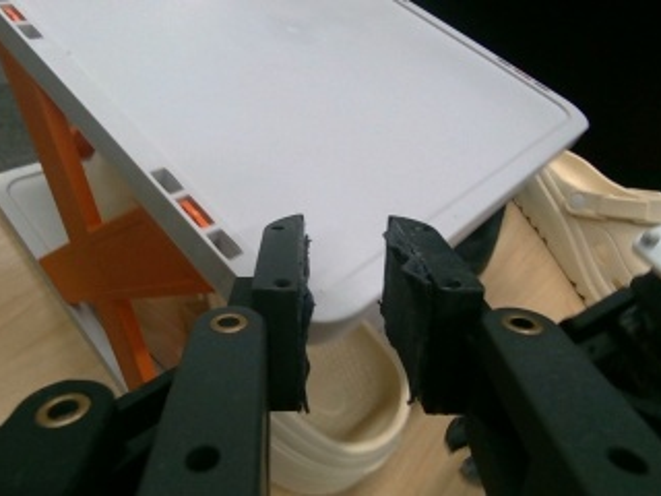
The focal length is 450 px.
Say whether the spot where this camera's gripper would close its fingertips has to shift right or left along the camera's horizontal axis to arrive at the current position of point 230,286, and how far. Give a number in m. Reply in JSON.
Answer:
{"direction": "left", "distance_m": 0.025}

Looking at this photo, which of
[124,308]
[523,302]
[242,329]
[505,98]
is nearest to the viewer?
[242,329]

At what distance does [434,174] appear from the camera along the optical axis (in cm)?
17.7

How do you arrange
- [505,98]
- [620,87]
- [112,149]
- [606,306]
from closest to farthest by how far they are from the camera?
[112,149] → [606,306] → [505,98] → [620,87]

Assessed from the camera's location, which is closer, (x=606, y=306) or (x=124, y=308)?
(x=124, y=308)

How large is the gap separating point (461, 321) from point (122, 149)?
0.336 ft

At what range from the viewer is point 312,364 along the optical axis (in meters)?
0.249

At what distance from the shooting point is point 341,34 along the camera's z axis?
23.7cm

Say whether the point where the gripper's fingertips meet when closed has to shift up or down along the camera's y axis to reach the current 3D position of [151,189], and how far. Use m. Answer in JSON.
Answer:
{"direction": "up", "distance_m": 0.018}

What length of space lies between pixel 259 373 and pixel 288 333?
16 millimetres

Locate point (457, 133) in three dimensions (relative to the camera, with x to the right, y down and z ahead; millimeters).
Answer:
(56, -51, 204)

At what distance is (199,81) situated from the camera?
171 mm

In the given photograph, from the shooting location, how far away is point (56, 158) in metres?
0.164

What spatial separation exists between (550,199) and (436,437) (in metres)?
0.288

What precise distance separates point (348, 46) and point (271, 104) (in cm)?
7.7

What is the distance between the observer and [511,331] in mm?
72

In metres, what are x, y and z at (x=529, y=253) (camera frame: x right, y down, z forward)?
(0.198, 0.005, 0.459)

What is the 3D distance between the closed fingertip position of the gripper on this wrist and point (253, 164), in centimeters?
5.7

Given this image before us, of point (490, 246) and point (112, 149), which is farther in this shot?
point (490, 246)

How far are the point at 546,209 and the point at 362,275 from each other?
41.2cm

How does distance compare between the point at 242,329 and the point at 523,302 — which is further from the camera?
the point at 523,302

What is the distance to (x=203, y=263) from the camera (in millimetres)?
101

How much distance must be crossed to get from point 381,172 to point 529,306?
29.7 cm

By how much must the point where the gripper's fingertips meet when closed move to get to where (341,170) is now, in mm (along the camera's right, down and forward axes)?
(1, -30, 51)

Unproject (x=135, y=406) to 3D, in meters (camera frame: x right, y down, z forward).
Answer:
(-0.030, 0.024, 0.066)

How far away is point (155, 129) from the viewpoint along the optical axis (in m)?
0.146

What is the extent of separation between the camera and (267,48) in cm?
20.4
